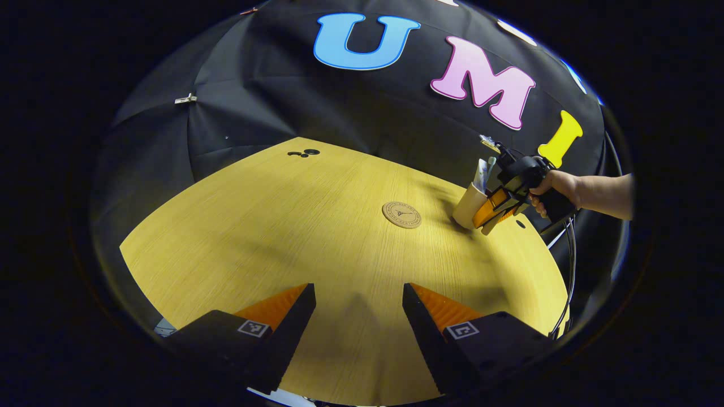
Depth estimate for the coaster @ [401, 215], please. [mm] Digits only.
378
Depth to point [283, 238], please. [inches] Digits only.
9.8
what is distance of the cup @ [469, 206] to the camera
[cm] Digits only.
36.0
